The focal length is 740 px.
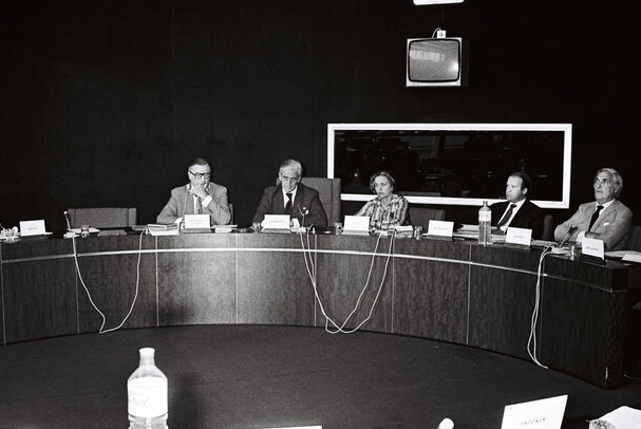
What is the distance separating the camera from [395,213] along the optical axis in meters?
6.08

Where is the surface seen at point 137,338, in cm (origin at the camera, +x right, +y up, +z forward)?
(-137, -93, 547)

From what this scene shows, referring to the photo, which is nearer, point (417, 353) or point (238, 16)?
point (417, 353)

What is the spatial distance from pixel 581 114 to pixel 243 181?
3.29m

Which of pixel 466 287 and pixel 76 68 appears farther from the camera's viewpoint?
pixel 76 68

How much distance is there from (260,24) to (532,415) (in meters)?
6.15

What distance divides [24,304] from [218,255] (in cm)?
148

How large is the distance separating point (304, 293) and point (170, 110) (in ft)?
8.80

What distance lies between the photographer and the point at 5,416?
3.89m

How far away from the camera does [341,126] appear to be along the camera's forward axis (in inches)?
295

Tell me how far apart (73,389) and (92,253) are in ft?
4.69

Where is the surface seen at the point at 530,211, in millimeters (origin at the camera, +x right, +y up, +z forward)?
(1609, 19, 5743)

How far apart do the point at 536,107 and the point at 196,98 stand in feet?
10.8

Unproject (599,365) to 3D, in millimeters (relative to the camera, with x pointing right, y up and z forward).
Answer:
(1677, -907, 4511)

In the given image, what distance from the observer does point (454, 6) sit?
7169mm

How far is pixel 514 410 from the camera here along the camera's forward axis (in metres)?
1.89

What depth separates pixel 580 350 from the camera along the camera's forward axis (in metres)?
4.65

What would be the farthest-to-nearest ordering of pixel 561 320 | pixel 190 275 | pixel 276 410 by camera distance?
pixel 190 275 > pixel 561 320 > pixel 276 410

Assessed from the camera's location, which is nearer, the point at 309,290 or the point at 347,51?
the point at 309,290

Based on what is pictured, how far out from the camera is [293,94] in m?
7.51

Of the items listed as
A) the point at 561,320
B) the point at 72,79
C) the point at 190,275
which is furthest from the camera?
the point at 72,79

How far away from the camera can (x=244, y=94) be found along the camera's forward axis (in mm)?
7504

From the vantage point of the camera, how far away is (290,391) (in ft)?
14.3
